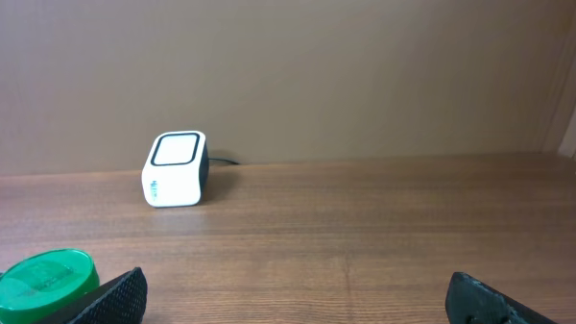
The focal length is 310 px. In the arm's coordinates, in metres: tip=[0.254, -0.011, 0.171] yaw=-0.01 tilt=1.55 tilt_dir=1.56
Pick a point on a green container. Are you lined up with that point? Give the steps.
Green container: at (51, 279)
Spot straight below the gripper: below the image
Error right in the image ~ -0.201 m
Error up in the image ~ 0.113 m
Image right, in the arm's axes = (cos(yaw), sin(yaw)) = (cos(-0.01), sin(-0.01)) = (1.000, -0.010)
Image up, in the arm's axes = (-sin(yaw), cos(yaw)) = (0.010, 1.000)
Move = error right * image right + error up * image up = -0.201 * (1.000, -0.010) + 0.113 * (0.010, 1.000) = (-0.200, 0.115) m
Goal = tip + move = (0.254, -0.011) + (-0.200, 0.115) = (0.054, 0.104) m
Length of the move = sqrt((-0.200)**2 + 0.115**2) = 0.231 m
Lined up (within 0.02 m)? 0.231 >= 0.02, so no
